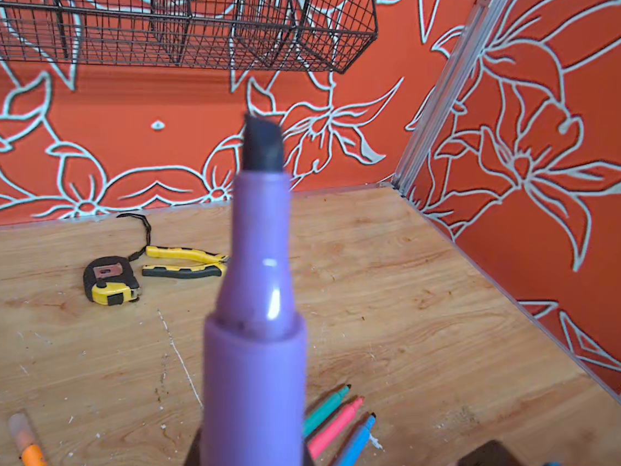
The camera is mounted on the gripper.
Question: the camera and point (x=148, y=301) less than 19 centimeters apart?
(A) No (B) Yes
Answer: A

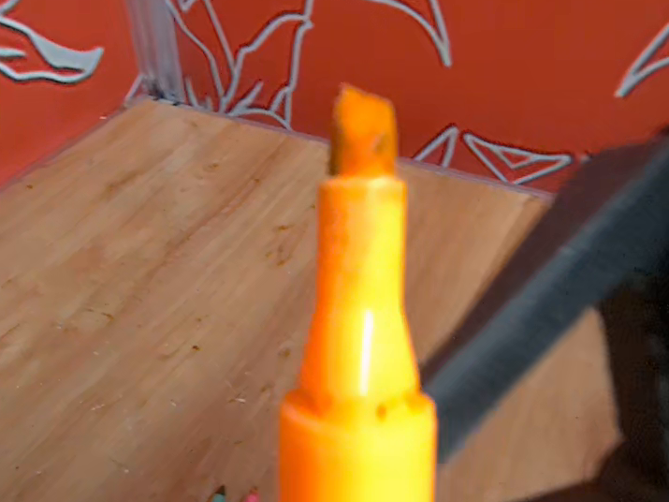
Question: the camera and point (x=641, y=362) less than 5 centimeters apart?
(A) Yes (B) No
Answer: B

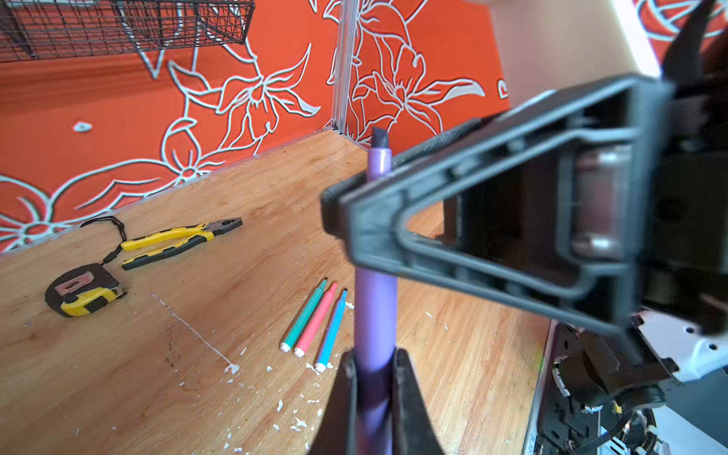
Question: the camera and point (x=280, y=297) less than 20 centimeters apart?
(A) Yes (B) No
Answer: B

